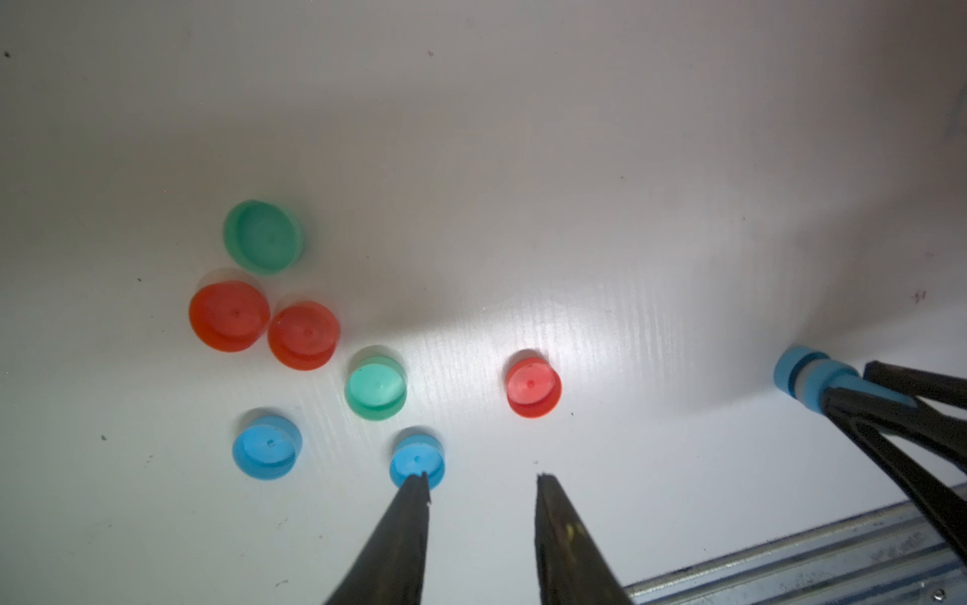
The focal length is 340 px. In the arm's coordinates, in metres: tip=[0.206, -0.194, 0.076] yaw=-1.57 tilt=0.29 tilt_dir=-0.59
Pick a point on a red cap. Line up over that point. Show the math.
Red cap: pixel (229, 307)
Where the gripper would land: (458, 382)
Gap right in the image ≈ -0.092 m
Gap up in the image ≈ 0.039 m
Image right, in the arm's axes = (cos(yaw), sin(yaw)) = (cos(-1.57), sin(-1.57)) = (0.001, -1.000)
Image up, in the arm's axes = (-sin(yaw), cos(yaw)) = (1.000, 0.001)
Move = gap right · image right + gap up · image up = -0.092 · (0.001, -1.000) + 0.039 · (1.000, 0.001) = (0.039, 0.092) m
New position = tip + move = (0.206, -0.194) + (0.039, 0.092) = (0.245, -0.102) m
Length of the move = √(0.039² + 0.092²) = 0.100 m
Already lined up (within 0.02 m)? 0.100 ≥ 0.02, so no
